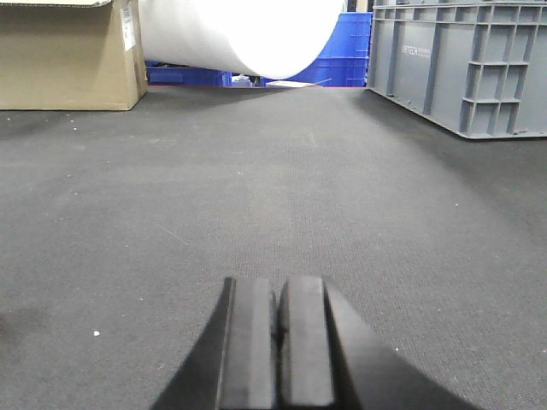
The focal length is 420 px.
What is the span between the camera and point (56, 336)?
318mm

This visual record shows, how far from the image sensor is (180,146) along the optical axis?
2.472 feet

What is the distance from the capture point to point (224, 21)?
3.240ft

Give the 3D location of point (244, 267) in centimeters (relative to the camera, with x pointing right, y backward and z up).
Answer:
(-2.7, -40.3, -7.3)

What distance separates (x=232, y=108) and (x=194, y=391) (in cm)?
99.6

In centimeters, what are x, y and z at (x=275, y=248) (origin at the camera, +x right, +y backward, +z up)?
(0.2, -43.8, -5.9)

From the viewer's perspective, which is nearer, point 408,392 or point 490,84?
point 408,392

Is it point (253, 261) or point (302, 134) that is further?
point (302, 134)

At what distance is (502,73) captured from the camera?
0.733m

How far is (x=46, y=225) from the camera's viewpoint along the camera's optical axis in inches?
18.98

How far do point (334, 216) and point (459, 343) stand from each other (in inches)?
8.52

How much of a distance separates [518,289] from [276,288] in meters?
0.212

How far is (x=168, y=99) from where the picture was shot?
113.1 centimetres

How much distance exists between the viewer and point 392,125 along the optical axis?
886 millimetres

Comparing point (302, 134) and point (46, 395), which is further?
point (302, 134)

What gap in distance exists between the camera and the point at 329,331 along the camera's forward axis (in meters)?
0.087

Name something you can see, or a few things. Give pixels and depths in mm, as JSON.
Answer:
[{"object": "grey crate", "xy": [461, 63], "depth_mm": 770}]

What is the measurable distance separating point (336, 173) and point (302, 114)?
0.375 m
